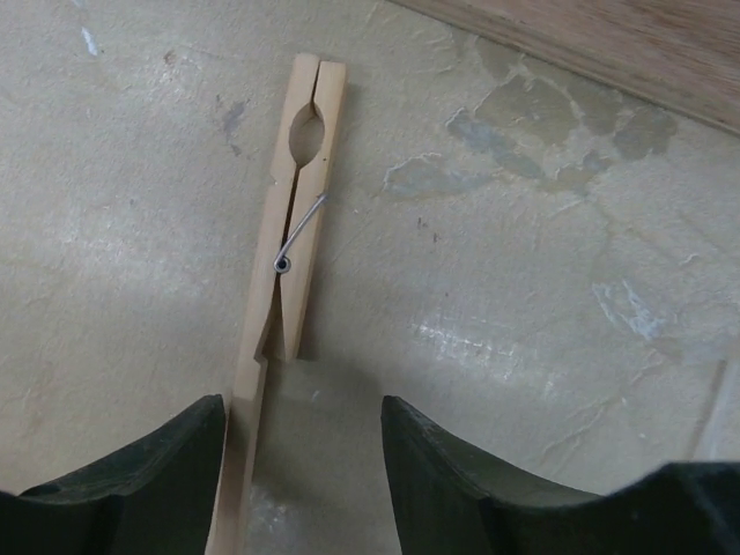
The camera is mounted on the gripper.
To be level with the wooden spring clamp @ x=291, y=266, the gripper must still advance 2.7 cm.
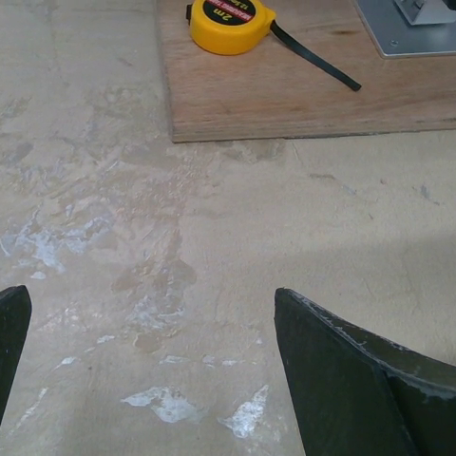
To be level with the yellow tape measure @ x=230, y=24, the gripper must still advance 23.2 cm.
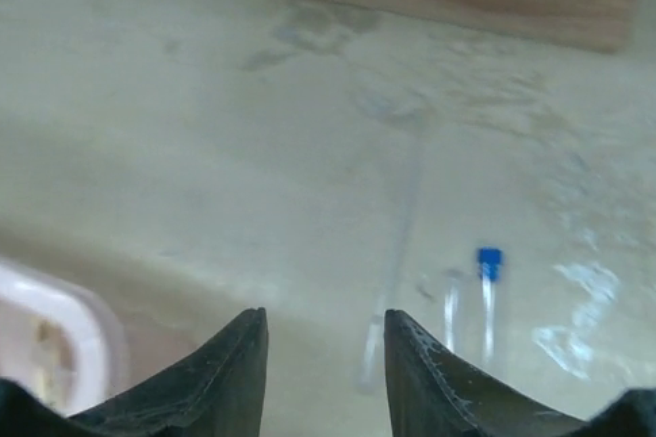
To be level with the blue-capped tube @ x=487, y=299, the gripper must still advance 10.7 cm.
